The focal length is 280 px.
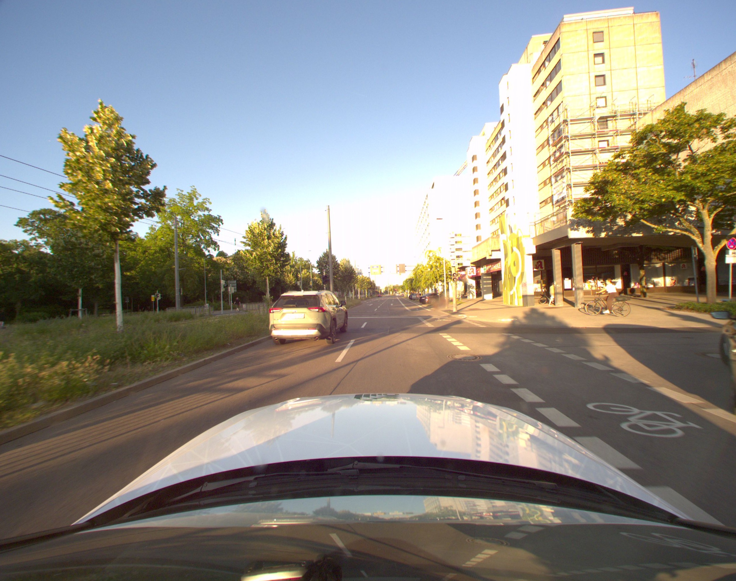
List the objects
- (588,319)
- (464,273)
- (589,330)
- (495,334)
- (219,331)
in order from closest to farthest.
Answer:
1. (219,331)
2. (495,334)
3. (589,330)
4. (588,319)
5. (464,273)

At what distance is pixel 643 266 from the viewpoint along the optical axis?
1088 inches

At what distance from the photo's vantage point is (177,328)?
24.6ft

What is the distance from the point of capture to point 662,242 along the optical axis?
19.7 m

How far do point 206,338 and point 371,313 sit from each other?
610 inches

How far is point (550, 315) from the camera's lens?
1471 centimetres

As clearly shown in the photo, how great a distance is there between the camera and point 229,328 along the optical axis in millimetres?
9302

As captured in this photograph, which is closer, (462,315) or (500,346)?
(500,346)

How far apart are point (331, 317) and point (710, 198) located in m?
20.9

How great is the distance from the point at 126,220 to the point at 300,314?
227 inches

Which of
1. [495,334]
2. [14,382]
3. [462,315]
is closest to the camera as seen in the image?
[14,382]

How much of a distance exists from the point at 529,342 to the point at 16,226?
94735 mm

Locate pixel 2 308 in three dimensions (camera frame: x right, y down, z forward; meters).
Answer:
(-45.33, 2.37, 33.69)

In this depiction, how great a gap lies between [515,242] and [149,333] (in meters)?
24.4

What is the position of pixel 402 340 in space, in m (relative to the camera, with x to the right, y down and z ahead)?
(0.92, 1.60, 8.73)

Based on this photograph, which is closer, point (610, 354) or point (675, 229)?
point (610, 354)

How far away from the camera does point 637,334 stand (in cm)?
857

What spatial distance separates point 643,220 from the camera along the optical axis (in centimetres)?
1559

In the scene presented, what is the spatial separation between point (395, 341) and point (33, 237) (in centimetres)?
9278

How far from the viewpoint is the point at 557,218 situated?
61.4 feet

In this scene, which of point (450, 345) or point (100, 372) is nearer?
point (100, 372)

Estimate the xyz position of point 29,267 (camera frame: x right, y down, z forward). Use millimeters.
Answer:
(-41338, -2505, 33107)

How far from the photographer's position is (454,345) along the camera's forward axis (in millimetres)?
7603
